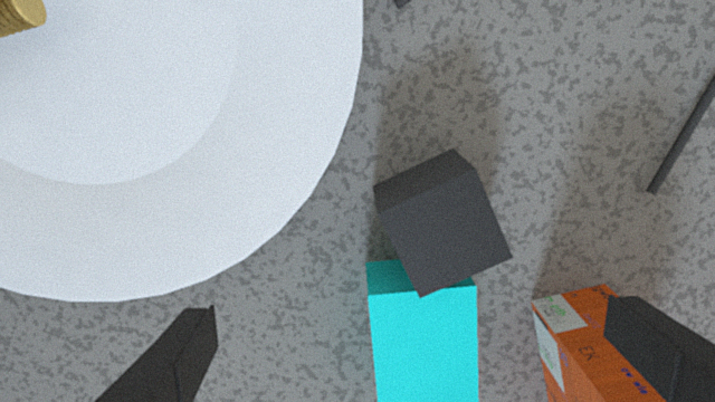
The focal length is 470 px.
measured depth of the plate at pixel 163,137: 0.18m.
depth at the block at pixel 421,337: 0.18m.
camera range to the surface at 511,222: 0.20m.
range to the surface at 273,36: 0.17m.
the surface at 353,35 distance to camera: 0.16m.
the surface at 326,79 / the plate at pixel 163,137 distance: 0.07m.
